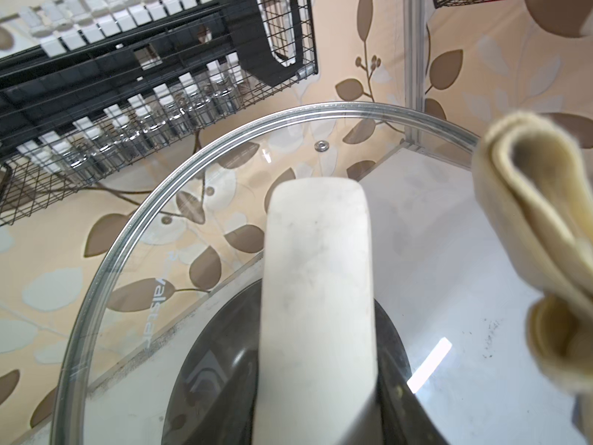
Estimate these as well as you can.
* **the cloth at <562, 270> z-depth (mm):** 70
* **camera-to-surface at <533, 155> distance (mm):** 69
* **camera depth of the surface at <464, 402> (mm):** 295
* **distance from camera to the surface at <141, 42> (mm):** 230
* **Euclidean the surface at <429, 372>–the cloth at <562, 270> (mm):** 330
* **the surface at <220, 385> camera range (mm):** 359
